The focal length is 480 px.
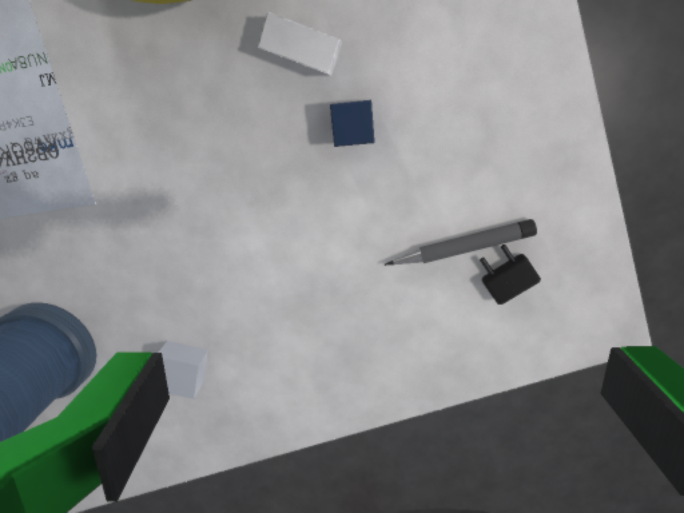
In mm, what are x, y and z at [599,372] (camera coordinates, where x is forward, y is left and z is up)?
(1207, -646, -290)

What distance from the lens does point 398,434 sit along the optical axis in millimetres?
1303

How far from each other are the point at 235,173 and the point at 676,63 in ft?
3.338

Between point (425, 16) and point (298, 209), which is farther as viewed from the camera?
point (298, 209)

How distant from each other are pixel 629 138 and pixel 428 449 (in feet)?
2.995

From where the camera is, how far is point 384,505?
4.543 feet

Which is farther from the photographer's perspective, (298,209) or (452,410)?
(452,410)

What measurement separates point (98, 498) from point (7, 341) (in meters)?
0.222

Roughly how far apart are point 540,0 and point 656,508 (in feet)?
4.990

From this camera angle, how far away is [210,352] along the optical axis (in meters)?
0.435

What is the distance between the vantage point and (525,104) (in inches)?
13.86

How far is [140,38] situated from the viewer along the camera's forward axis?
0.352 m

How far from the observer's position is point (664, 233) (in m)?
1.085

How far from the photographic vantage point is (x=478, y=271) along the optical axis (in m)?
0.396

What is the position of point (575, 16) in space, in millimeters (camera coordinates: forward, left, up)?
(332, -161, 166)

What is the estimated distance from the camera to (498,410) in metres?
1.260

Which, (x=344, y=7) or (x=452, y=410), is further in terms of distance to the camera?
(x=452, y=410)

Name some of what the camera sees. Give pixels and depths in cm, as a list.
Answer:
- block [352,123]: 33.5 cm
- plug [509,277]: 38.0 cm
- marker [469,243]: 37.5 cm
